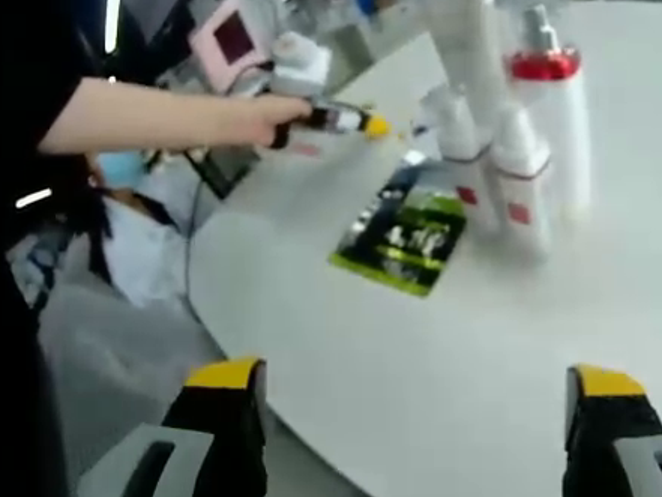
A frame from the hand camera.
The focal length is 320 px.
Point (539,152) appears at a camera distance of 5.2 in.
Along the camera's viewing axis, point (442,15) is 5.8 in out.
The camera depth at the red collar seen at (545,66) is 4.6 in.
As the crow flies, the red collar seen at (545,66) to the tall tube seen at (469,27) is 2.0 in.
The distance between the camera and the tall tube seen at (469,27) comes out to 5.4 in.
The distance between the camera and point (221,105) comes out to 13.2 in.
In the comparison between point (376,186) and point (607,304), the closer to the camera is point (607,304).
